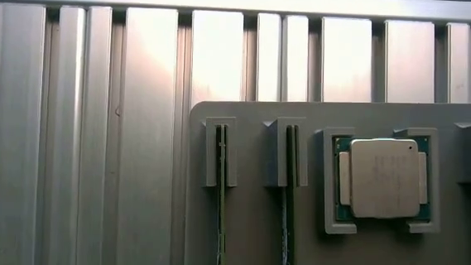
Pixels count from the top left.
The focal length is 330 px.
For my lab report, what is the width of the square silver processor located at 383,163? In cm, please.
Best guess: 3.9 cm.
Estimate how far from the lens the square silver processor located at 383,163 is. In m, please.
Close to 0.176 m.
